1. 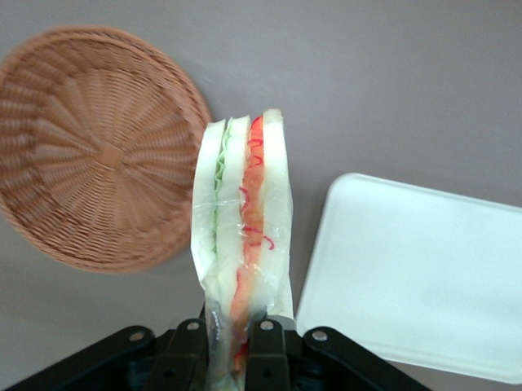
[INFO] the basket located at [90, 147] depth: 0.411 meters
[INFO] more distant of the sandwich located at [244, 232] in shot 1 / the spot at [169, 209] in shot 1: The spot at [169, 209] in shot 1
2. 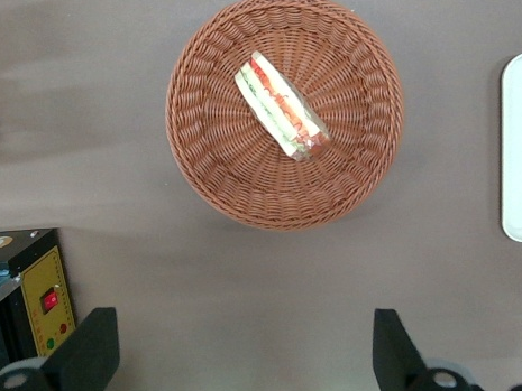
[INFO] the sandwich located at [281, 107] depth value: 0.487 meters
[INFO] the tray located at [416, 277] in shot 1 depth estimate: 0.455 meters
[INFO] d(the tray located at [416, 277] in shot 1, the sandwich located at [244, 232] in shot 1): 0.401 meters
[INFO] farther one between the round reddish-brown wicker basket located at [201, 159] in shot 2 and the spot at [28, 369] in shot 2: The round reddish-brown wicker basket located at [201, 159] in shot 2
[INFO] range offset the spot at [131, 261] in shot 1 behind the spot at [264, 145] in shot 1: 0.235 meters
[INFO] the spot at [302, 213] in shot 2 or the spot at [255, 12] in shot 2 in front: The spot at [255, 12] in shot 2
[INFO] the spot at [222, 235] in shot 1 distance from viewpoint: 0.142 meters
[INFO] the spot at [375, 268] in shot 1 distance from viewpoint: 0.453 meters
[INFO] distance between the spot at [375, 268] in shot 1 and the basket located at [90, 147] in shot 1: 0.425 meters
